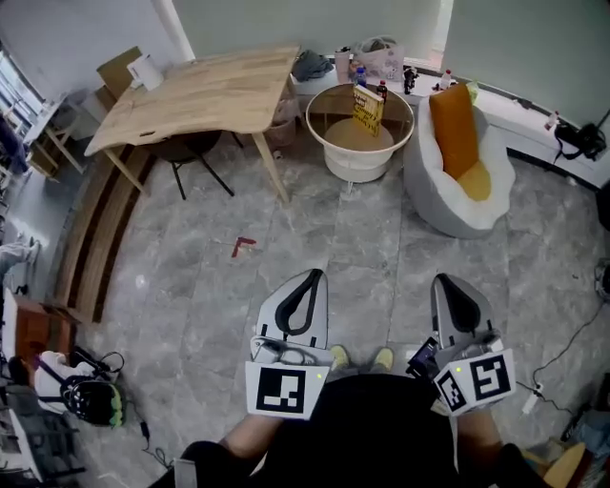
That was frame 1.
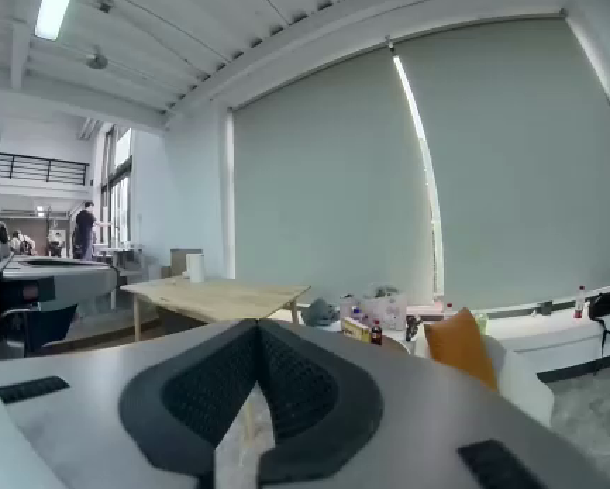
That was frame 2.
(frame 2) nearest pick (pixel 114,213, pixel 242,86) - pixel 242,86
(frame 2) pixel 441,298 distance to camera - 1.5 m
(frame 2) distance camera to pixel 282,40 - 1.4 m
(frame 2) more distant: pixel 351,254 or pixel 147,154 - pixel 147,154
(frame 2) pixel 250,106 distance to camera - 2.0 m
